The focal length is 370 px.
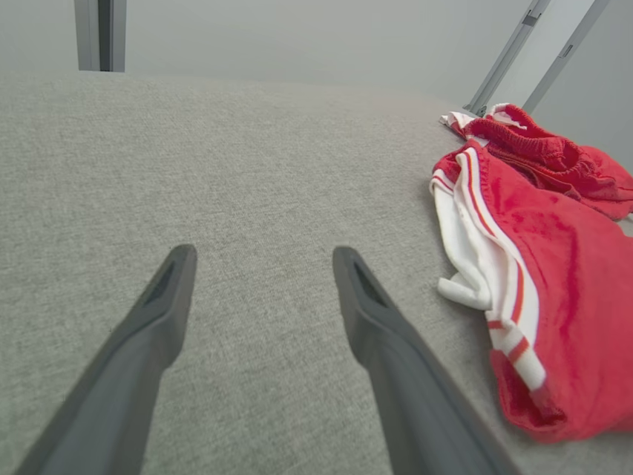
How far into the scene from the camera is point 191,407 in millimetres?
112

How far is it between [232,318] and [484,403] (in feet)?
0.355

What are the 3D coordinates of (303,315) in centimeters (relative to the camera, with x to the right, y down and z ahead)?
(-0.5, 3.2, 15.2)

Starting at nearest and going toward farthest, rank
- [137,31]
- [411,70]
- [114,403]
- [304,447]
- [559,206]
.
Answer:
[114,403] → [304,447] → [559,206] → [137,31] → [411,70]

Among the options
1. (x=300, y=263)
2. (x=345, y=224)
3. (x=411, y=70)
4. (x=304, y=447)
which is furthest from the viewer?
(x=411, y=70)

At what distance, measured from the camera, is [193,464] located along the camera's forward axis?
0.102m

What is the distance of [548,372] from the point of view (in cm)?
14.8

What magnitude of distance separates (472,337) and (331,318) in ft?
0.233

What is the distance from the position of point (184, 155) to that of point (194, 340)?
4.76 inches

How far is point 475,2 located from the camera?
32.93 inches

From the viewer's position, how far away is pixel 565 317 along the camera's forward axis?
17.8cm

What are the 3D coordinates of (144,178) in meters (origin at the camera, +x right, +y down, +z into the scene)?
(-0.089, -0.031, 0.180)

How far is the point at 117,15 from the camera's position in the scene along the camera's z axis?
0.503m

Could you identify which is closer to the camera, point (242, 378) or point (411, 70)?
point (242, 378)

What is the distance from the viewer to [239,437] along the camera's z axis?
111 millimetres

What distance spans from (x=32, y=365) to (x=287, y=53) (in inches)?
28.13

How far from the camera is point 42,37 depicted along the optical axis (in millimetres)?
457

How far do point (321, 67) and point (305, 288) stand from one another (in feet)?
2.310

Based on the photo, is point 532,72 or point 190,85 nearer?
point 190,85

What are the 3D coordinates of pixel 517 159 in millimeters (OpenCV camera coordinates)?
(185, -72, 354)

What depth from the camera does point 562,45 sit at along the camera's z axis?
94.5cm

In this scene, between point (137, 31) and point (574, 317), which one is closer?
point (574, 317)
